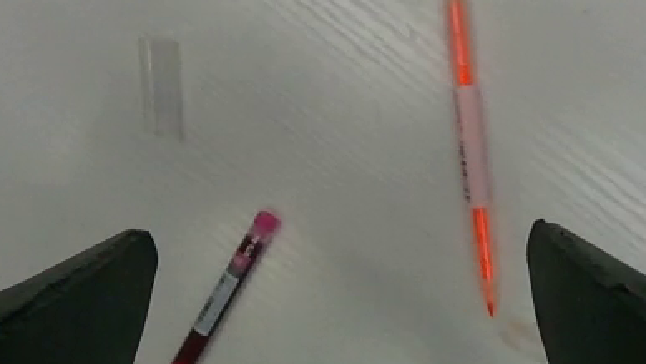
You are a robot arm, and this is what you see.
From the camera's spot, on which side of the orange-pink pen at (469,98) should I tell someone to look for the red pen at (266,225), left or right?
Answer:
left
Moving the center of a region of interest from the red pen at (266,225) over to the orange-pink pen at (469,98), is the horizontal move to the right or left?
Answer:
right
After turning the picture upside down, would the orange-pink pen at (469,98) end up nearer the bottom edge than the red pen at (266,225)?
Answer:
yes
